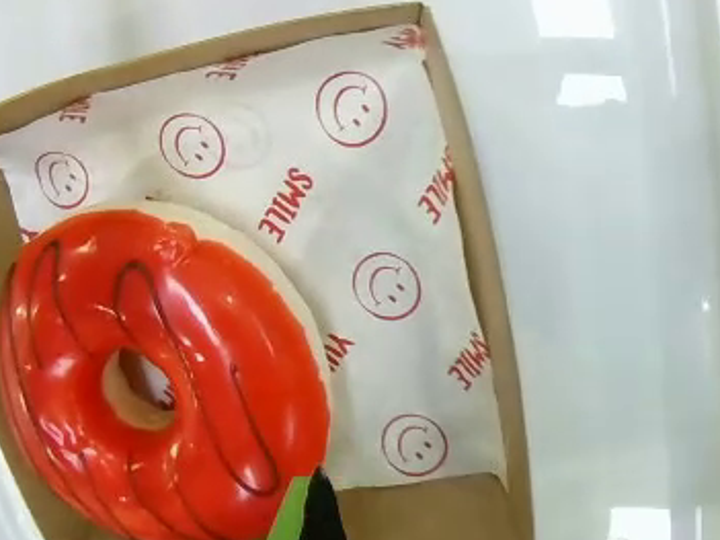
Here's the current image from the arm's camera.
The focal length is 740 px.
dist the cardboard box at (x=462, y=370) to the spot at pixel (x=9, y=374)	4.6 inches.
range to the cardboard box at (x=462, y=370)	7.1 inches.
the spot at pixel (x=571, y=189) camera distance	6.4 inches.
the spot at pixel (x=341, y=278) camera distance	7.1 inches.
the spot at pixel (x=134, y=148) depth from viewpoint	7.2 inches.
